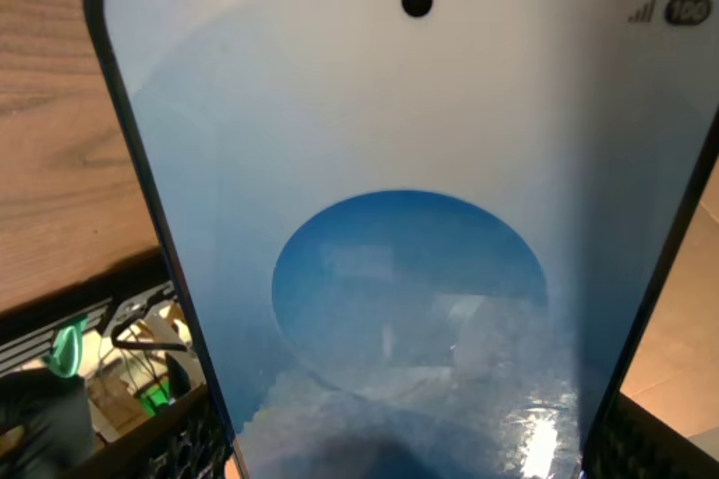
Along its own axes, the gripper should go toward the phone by 0.3 cm to the right and 5.5 cm up.
